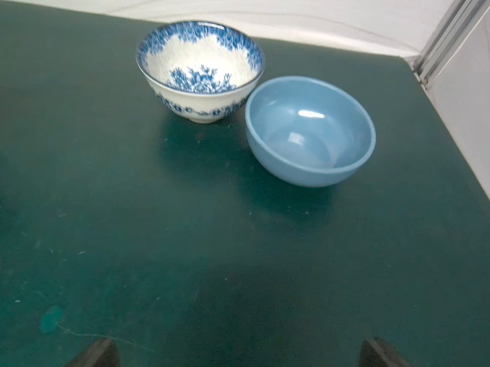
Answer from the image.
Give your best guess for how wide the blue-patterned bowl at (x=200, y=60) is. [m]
Around 0.112 m.
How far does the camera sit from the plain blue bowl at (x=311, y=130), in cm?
Around 27.6 cm.
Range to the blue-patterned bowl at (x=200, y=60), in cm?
Around 28.4 cm.
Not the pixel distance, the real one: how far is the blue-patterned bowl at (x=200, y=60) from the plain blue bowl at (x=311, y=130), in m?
Around 0.143 m.
